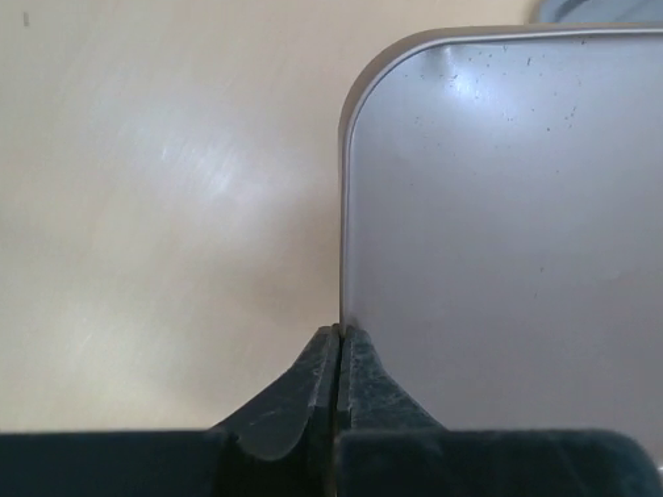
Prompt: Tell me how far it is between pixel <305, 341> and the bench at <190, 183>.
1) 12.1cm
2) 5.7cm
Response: 1)

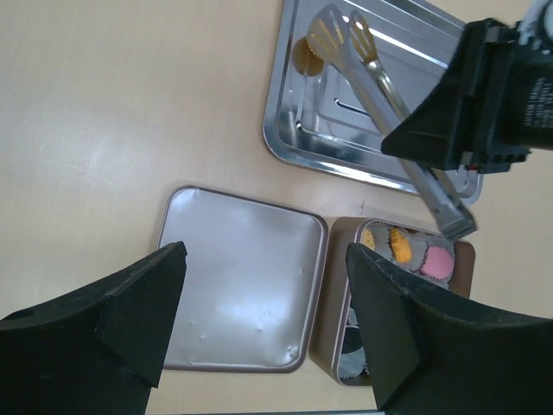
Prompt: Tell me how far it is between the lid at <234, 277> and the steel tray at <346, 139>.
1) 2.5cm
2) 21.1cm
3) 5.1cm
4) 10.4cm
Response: 2)

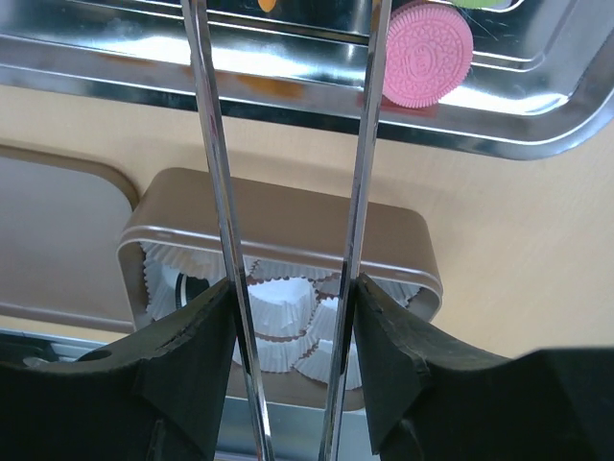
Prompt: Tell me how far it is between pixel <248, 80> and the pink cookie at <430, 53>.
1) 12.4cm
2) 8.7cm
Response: 2)

